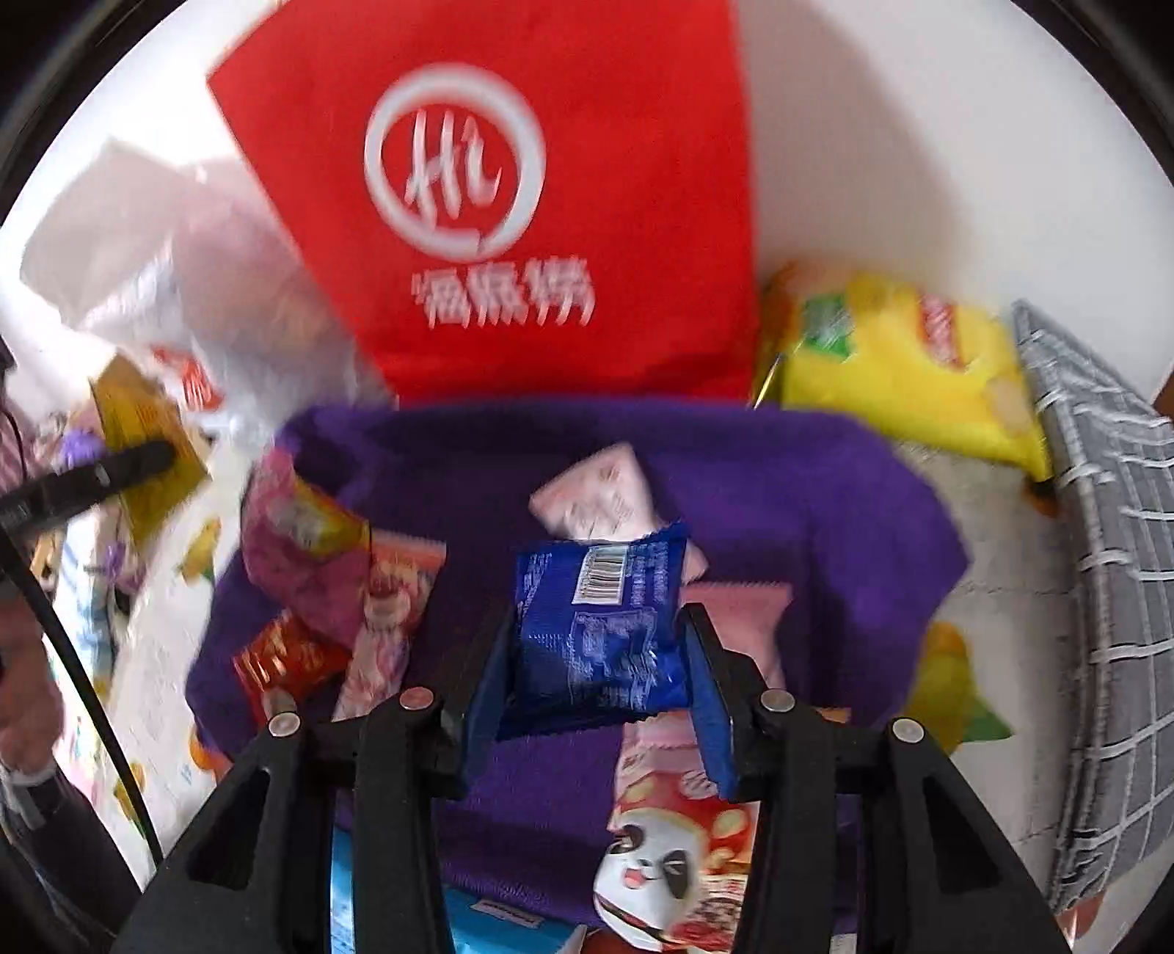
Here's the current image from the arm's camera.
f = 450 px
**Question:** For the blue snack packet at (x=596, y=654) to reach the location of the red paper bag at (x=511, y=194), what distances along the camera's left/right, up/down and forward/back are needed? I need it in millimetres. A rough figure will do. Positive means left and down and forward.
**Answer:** (+32, -149, +37)

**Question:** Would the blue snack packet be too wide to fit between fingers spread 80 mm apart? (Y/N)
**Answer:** N

